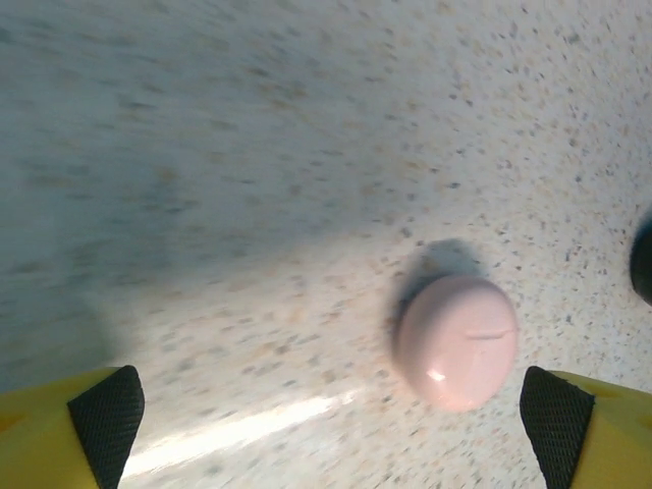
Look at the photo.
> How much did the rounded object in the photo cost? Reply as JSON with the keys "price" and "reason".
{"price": null, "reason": "The photo can't show what the object cost."}
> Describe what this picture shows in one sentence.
A smooth, rounded pink object with a short slit sits on a pale speckled surface, with yellow-and-black gripper fingers at the lower corners and part of a dark object at the right edge.
> From the viewpoint of this shot, is pixel (334, 21) under 50mm away?
No.
> I'm wondering how far pixel (419, 36) is from pixel (207, 341). Report lengths in mm.
121mm.
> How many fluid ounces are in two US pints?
32 US fluid ounces
> Need depth of pixel (510, 468) from the camera. Report lengths in mm.
185mm.
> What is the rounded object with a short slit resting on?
A pale, speckled surface
> What's the distance to the pink case at (455, 341) from the camera position? Report lengths in mm.
134mm.
